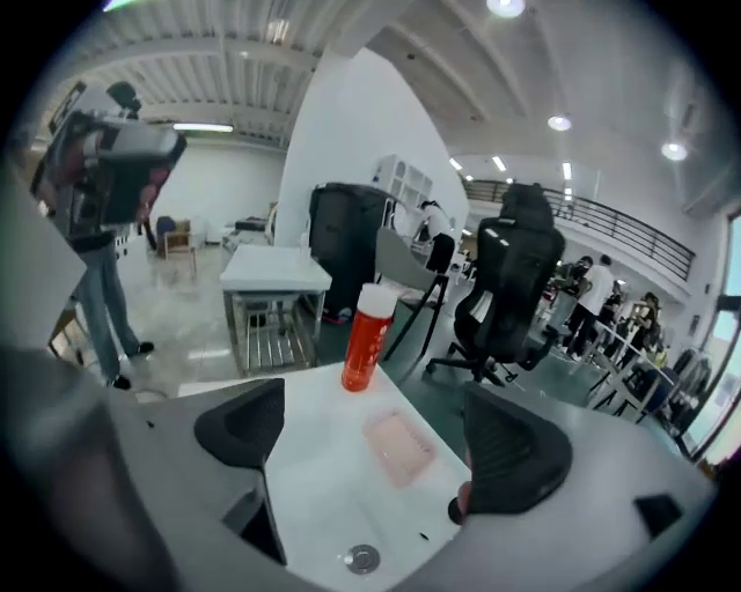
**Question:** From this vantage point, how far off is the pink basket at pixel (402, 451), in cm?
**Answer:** 23.0 cm.

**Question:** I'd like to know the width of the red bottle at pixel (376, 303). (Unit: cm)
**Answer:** 5.1 cm.

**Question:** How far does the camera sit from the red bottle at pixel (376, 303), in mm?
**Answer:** 245 mm.

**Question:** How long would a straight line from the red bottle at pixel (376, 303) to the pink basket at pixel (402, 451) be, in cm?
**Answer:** 25.1 cm.

